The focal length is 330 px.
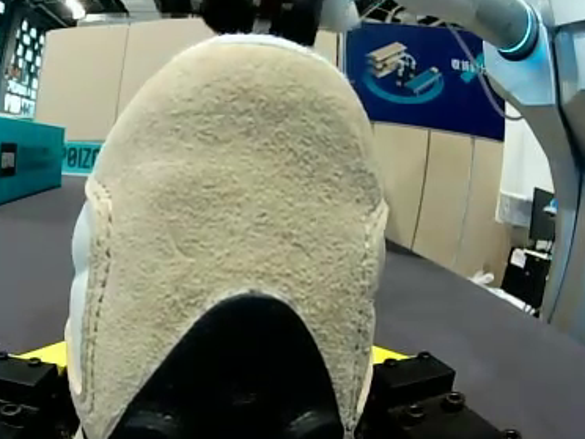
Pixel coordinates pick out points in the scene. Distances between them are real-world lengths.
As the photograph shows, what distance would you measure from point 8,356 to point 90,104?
2.663m

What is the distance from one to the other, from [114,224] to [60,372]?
4.7 cm

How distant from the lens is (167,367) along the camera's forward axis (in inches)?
1.92

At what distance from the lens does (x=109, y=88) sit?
2.099 metres

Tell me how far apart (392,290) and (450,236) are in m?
2.501

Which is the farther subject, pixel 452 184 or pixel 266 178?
pixel 452 184

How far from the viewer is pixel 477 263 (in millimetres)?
2577

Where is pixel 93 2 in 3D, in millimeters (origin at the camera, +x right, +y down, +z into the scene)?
(-4158, -4983, 5301)

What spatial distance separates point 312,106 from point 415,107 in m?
1.996

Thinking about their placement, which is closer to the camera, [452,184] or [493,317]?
[493,317]

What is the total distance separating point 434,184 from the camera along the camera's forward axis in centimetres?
241.9

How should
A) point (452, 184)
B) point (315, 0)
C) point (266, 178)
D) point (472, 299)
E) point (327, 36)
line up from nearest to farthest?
1. point (266, 178)
2. point (315, 0)
3. point (472, 299)
4. point (327, 36)
5. point (452, 184)

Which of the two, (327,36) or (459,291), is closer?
(459,291)

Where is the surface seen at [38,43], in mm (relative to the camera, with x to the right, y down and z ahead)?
(-5446, -4071, 5053)

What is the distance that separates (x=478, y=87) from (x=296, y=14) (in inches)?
74.18

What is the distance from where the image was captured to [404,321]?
0.239 metres

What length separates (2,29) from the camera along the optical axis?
4115 mm

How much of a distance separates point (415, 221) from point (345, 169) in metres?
2.597

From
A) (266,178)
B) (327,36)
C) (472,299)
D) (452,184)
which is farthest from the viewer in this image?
(452,184)

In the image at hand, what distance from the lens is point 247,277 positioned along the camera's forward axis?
0.178 feet

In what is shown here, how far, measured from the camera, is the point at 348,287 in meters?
0.062

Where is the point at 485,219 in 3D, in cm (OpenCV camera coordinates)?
(167.9, 0.9, 252.1)

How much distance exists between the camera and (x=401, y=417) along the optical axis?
0.063 metres
